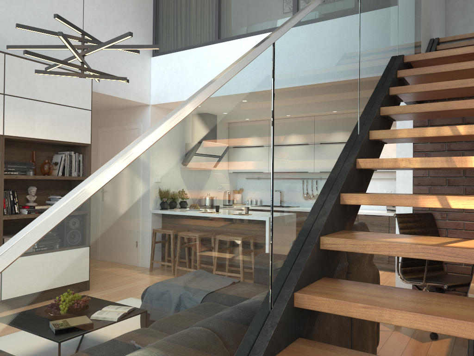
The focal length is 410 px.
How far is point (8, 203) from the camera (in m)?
4.09
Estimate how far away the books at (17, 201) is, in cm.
421.1
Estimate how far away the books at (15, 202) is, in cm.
416.6
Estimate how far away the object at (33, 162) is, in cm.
440.9
